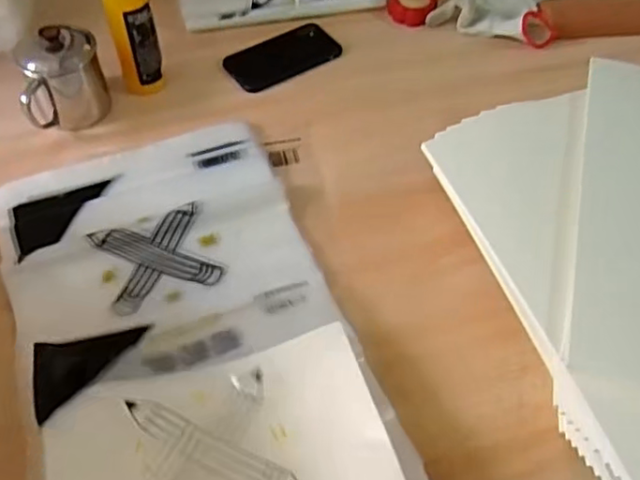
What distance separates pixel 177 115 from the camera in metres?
0.748

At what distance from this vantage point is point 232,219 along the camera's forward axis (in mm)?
635

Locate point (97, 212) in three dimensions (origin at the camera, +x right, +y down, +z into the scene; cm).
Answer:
(-23.1, -2.9, 63.3)

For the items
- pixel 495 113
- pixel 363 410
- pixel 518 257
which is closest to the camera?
pixel 363 410

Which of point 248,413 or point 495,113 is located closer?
point 248,413

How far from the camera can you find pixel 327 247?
0.627m

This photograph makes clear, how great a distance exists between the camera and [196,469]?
45.8cm

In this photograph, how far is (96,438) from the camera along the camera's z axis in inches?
17.93

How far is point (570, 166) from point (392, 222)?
0.177 metres

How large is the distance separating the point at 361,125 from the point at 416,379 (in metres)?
0.316

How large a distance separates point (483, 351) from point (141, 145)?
1.435 feet

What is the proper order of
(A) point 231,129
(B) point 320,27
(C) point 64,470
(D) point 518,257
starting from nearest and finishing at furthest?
(C) point 64,470, (D) point 518,257, (A) point 231,129, (B) point 320,27

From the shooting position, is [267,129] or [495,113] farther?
[267,129]

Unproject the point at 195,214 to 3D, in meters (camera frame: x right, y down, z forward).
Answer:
(-0.129, -0.027, 0.631)

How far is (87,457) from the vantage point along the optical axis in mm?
444

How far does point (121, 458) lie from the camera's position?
1.474 ft

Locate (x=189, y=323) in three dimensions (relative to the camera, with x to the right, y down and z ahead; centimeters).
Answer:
(-12.1, 7.8, 57.0)

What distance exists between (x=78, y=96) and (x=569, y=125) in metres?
0.541

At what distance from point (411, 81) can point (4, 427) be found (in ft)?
1.900

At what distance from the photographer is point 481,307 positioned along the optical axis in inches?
23.24

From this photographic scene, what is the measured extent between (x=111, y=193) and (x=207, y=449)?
1.015 ft

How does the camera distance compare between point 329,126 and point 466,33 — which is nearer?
point 329,126

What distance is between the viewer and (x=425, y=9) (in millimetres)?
841
